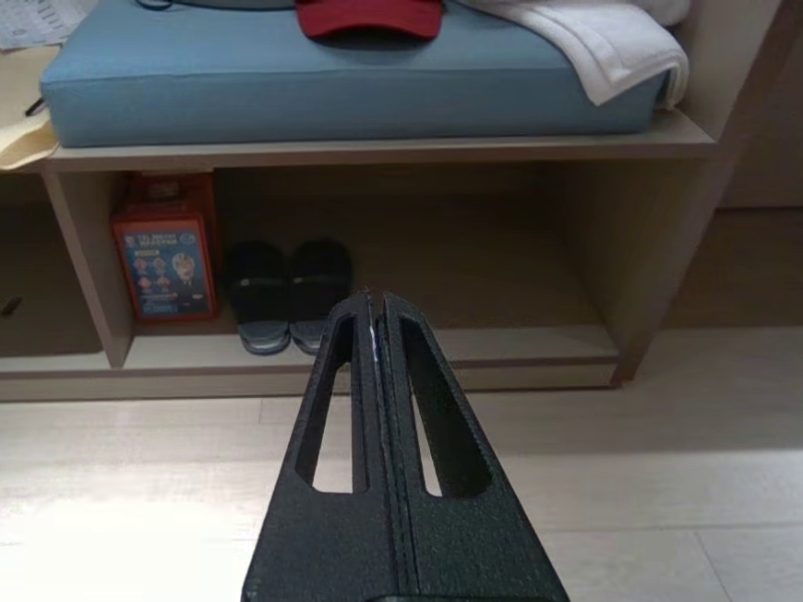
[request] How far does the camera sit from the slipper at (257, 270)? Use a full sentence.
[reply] The slipper at (257, 270) is at a depth of 1044 mm.
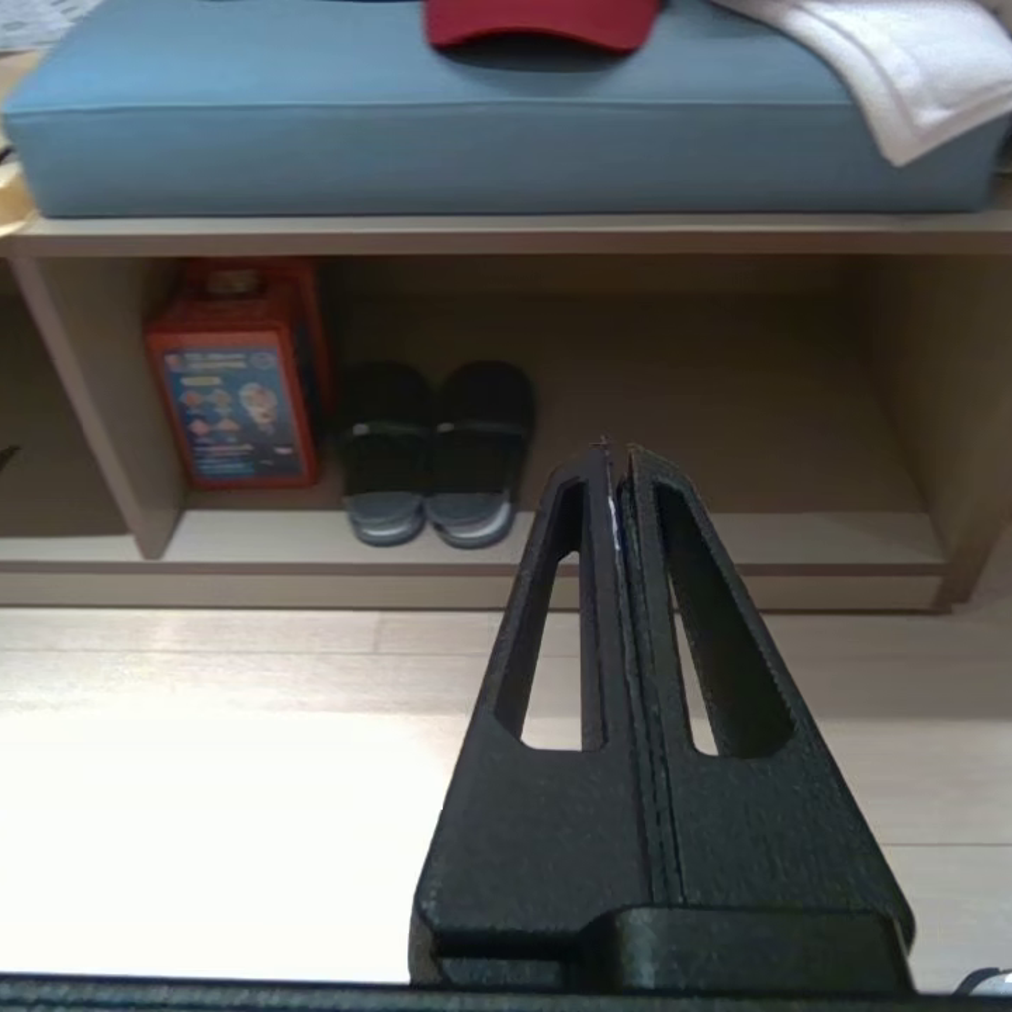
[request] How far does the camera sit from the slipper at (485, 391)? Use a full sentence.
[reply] The slipper at (485, 391) is at a depth of 1051 mm.
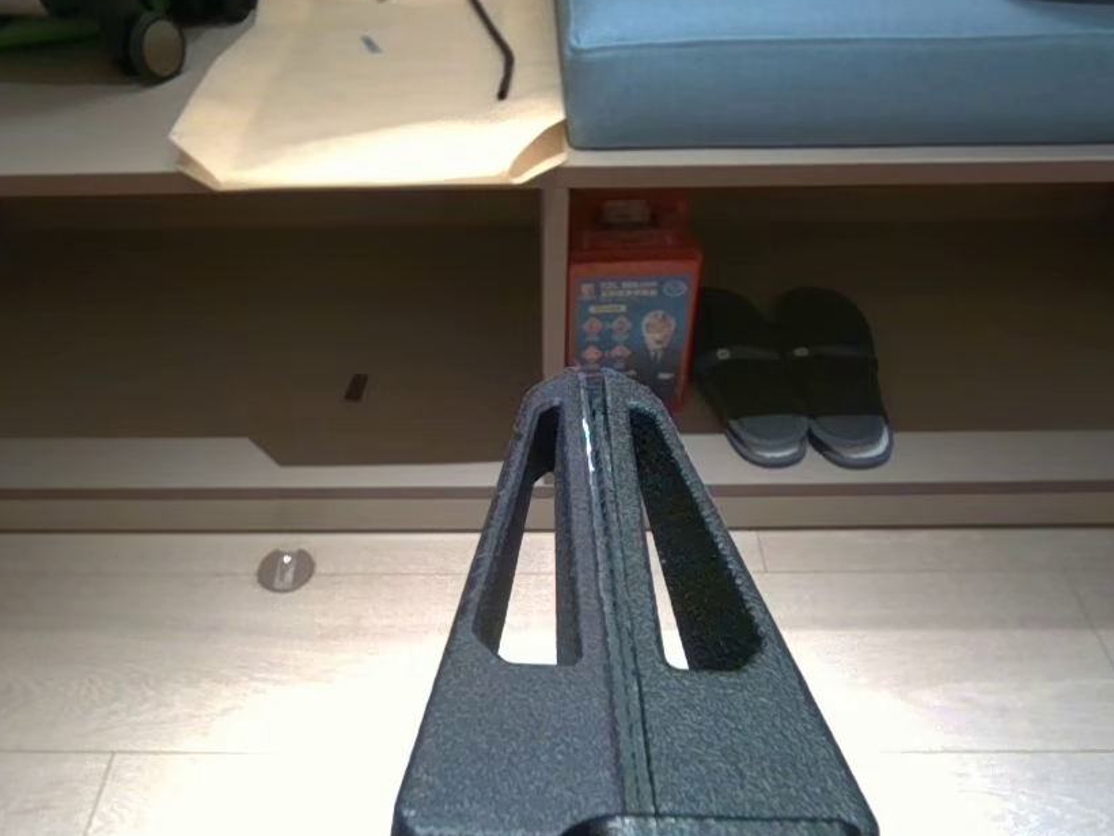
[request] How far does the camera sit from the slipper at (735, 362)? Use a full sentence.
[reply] The slipper at (735, 362) is at a depth of 977 mm.
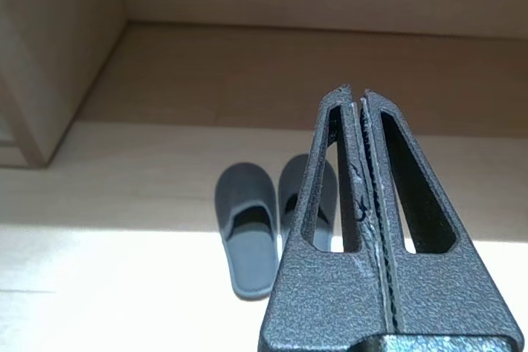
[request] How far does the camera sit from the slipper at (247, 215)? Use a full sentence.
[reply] The slipper at (247, 215) is at a depth of 840 mm.
